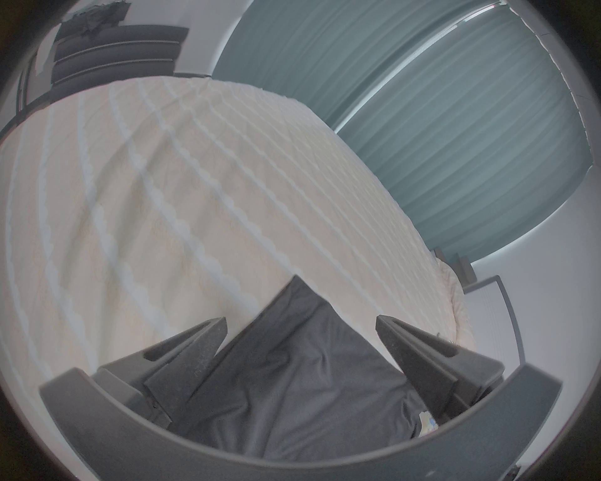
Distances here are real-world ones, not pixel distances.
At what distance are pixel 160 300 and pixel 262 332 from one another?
0.340ft

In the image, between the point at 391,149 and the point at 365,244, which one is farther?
the point at 391,149

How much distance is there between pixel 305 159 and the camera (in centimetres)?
41.9

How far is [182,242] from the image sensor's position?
0.15m

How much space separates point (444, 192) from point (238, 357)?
1.58 m

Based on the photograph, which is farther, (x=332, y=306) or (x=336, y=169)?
(x=336, y=169)

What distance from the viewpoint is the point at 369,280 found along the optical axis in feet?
1.07

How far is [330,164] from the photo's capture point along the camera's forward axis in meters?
0.52

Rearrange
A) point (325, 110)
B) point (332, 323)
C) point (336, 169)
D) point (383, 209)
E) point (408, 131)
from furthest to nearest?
point (325, 110) > point (408, 131) > point (383, 209) > point (336, 169) > point (332, 323)

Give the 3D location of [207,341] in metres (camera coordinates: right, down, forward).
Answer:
(-0.049, 0.053, 0.069)

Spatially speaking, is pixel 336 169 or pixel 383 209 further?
pixel 383 209

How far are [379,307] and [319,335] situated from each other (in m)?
0.18

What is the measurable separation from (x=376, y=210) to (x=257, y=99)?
0.61m

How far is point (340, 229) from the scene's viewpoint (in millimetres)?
347

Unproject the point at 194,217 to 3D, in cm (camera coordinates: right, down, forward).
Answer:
(-12.5, -2.7, 17.0)

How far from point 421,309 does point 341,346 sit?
447mm

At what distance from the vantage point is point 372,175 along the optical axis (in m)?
0.87

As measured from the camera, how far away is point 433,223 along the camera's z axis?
118.0 cm

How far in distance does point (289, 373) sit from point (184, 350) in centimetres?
13.9

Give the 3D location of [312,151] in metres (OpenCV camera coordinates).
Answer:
(0.038, -0.283, 0.478)

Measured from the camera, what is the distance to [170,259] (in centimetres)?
13.6

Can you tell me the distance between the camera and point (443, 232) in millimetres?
1175

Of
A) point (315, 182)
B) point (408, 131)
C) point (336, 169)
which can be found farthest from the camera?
point (408, 131)
